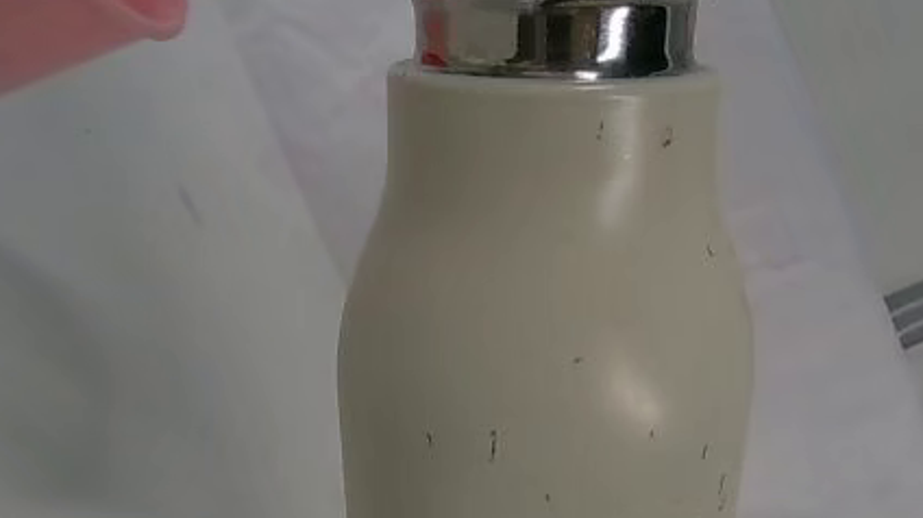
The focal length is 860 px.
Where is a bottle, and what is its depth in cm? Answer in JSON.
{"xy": [547, 353], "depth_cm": 10.9}
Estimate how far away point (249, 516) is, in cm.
29.2
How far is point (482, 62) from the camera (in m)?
0.107
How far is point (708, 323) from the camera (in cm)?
11.7
